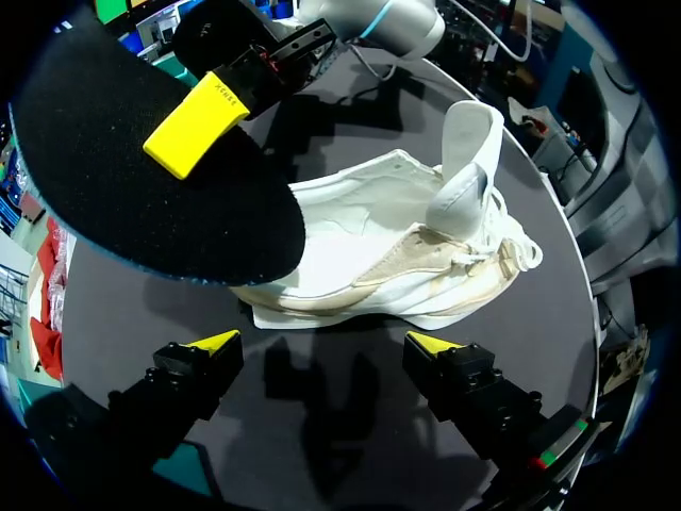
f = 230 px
distance camera the spot at (415, 167)
A rough figure will do.
Answer: 120 mm
distance camera the spot at (284, 172)
A rough figure will do.
Answer: 268 mm
distance camera the spot at (337, 201)
A rough figure will do.
Answer: 148 mm
distance camera the spot at (199, 142)
A rough figure will do.
Answer: 63 mm
distance camera the spot at (474, 84)
A rough figure will do.
Answer: 1807 mm
distance camera the spot at (465, 225)
A rough figure will do.
Answer: 93 mm
How far is the spot at (467, 234) from where the picture was taken? A rough figure will do.
Answer: 105 mm
